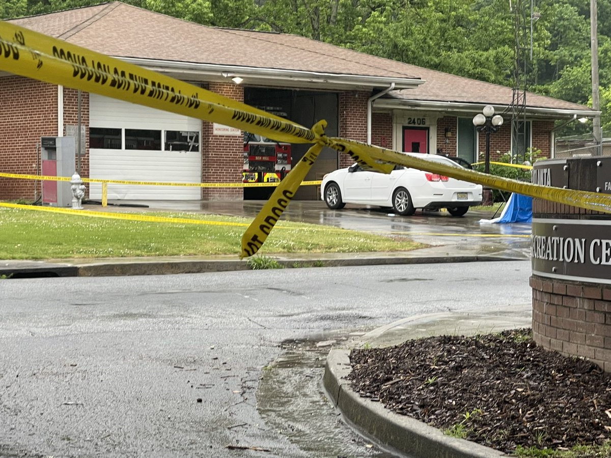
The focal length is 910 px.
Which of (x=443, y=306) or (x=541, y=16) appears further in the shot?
(x=541, y=16)

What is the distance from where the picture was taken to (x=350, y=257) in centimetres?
1420

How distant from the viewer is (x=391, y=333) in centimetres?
728

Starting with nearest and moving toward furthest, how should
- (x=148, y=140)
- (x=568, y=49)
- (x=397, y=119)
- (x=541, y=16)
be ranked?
(x=148, y=140)
(x=397, y=119)
(x=541, y=16)
(x=568, y=49)

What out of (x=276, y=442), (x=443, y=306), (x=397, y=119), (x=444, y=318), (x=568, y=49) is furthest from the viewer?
(x=568, y=49)

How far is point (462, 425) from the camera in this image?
4.56 metres

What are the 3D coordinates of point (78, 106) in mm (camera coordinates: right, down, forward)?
(-6233, -3371, 25000)

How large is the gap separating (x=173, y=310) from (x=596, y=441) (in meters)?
5.51

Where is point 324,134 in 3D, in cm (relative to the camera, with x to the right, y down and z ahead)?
(10, -52, 507)

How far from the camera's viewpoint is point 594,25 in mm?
35969

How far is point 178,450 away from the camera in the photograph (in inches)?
186

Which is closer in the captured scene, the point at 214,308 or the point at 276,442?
the point at 276,442

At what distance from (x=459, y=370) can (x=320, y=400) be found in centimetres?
91

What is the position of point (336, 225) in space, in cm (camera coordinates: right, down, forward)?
(67, -7, 1944)

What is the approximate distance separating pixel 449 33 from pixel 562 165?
44212mm

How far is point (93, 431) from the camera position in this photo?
5012mm

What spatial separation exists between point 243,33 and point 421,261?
20.1 meters

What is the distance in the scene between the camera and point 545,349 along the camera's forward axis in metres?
5.66

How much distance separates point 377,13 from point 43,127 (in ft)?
82.2

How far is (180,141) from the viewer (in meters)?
27.1

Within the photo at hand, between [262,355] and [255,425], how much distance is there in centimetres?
188

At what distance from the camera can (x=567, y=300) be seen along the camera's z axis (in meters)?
5.43

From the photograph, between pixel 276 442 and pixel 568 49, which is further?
pixel 568 49
